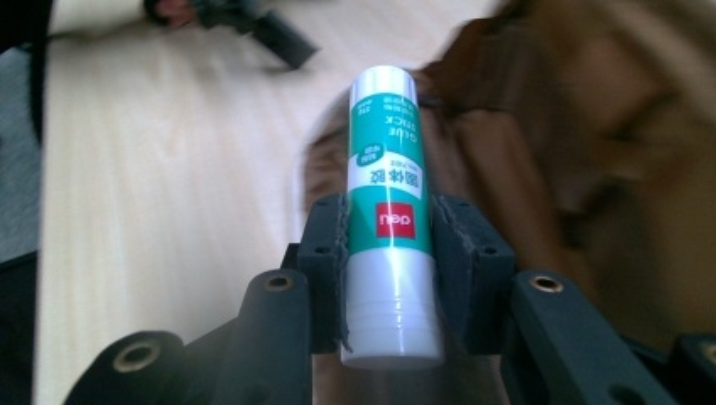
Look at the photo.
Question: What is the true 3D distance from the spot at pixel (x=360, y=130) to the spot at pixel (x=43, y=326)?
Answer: approx. 6.6 in

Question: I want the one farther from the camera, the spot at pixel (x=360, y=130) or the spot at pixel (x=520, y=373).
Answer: the spot at pixel (x=360, y=130)

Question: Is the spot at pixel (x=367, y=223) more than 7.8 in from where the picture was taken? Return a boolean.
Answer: false

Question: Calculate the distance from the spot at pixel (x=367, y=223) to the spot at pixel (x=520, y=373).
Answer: approx. 2.0 in

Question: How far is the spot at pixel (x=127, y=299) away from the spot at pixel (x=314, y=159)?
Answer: approx. 4.6 in

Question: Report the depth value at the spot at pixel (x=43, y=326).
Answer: approx. 6.5 in

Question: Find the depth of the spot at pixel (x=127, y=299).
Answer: approx. 6.7 in

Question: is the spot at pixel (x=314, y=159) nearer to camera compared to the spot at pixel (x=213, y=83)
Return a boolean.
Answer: true

